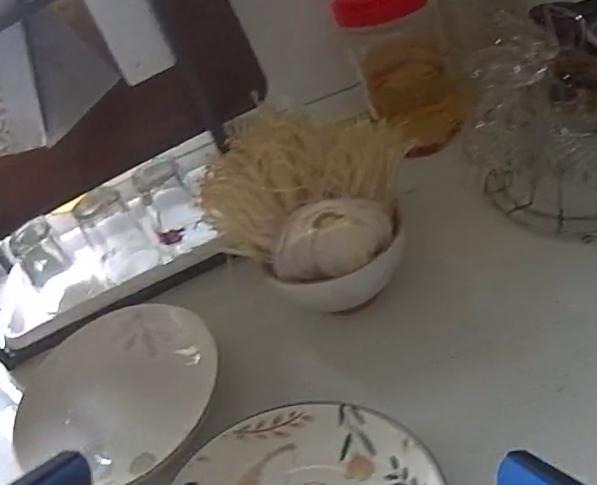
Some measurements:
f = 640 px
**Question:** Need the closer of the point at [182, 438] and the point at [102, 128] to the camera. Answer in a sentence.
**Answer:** The point at [182, 438] is closest.

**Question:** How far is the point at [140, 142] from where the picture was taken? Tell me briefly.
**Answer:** Looks like 22.9 inches.

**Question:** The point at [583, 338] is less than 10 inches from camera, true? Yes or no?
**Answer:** No

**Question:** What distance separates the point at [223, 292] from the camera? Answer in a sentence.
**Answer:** It's about 21.9 inches away.

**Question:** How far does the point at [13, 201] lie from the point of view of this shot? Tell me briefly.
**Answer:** 22.6 inches, roughly.

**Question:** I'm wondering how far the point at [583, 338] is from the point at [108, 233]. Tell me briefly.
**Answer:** Around 17.2 inches, point to point.

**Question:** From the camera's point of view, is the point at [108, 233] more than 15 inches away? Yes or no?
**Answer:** Yes

